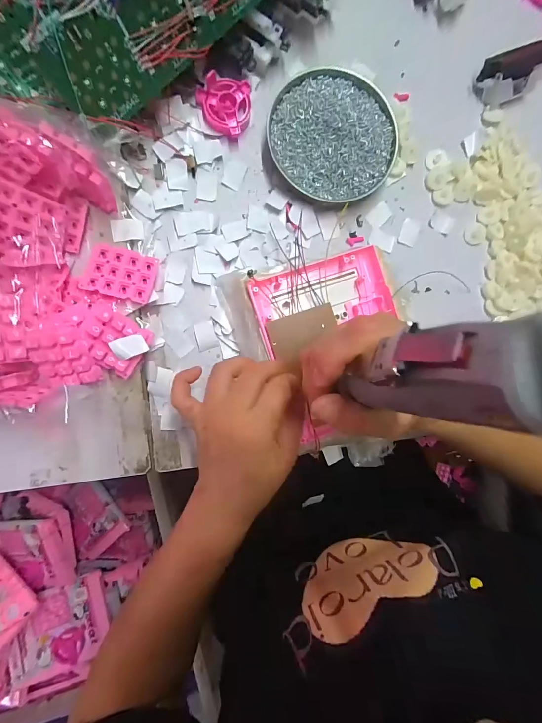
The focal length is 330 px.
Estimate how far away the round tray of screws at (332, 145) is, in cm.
34.3
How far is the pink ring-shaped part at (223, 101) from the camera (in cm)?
33.1
